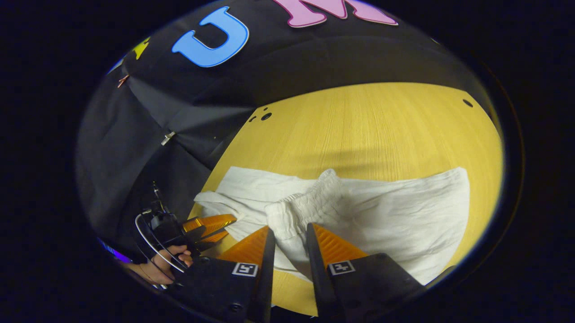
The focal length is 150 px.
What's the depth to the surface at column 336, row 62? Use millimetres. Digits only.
326

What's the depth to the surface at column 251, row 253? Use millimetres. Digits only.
86

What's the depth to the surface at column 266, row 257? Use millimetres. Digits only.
84

